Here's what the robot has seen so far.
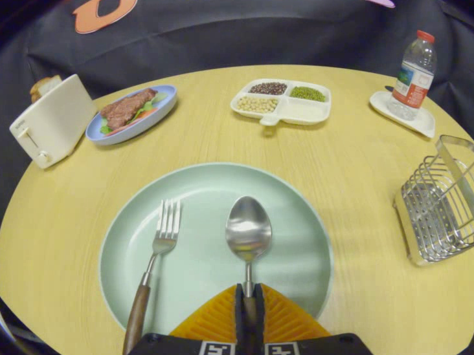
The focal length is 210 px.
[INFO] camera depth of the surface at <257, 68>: 510 mm
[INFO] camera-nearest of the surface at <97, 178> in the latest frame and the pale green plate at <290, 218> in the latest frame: the pale green plate at <290, 218> in the latest frame
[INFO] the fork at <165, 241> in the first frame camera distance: 178 mm
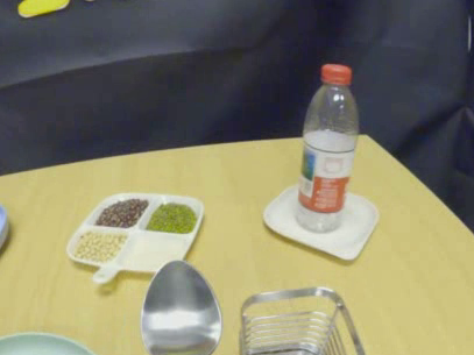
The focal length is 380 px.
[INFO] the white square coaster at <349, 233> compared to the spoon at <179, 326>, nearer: the spoon
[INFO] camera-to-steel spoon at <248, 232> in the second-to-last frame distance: 166 mm
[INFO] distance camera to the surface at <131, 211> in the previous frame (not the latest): 189 mm
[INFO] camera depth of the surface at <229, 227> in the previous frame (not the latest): 173 mm
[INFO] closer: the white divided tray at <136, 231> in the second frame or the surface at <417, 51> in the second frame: the white divided tray at <136, 231> in the second frame
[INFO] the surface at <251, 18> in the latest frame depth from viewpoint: 780 mm
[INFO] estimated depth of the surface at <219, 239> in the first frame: 177 mm
